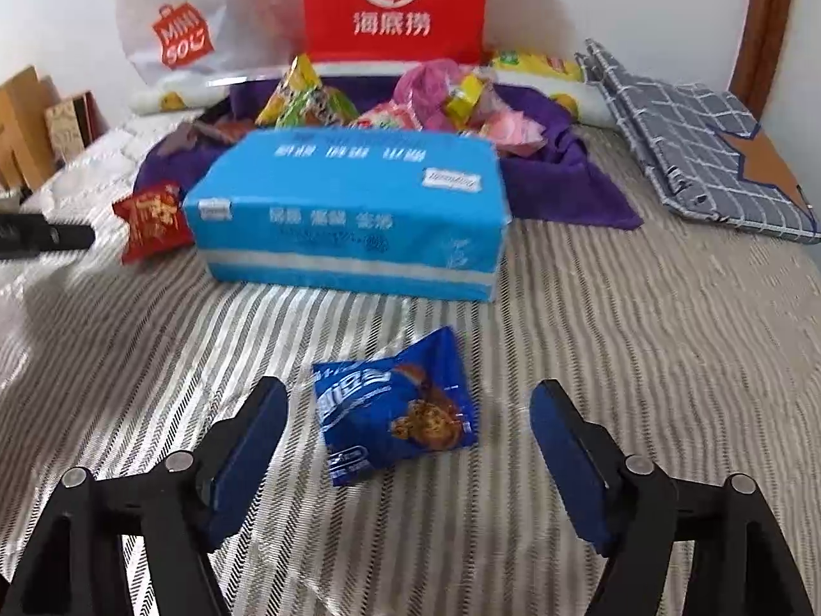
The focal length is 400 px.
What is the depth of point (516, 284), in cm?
21.3
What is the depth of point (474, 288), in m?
0.190
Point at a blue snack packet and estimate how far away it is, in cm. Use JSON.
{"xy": [394, 409], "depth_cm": 14.0}
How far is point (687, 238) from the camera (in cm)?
25.5
